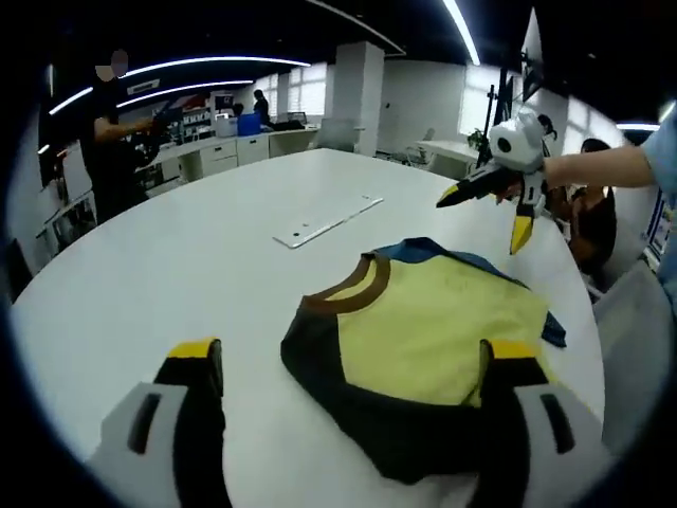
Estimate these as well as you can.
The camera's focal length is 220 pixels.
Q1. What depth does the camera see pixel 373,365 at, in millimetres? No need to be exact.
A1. 188

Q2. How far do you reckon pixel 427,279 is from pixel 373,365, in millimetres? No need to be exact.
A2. 147

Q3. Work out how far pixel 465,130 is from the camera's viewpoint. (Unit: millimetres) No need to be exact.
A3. 3760

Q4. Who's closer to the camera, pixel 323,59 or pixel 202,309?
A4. pixel 202,309

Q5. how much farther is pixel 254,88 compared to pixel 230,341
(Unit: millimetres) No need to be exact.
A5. 5187

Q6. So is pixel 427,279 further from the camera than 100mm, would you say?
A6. Yes.

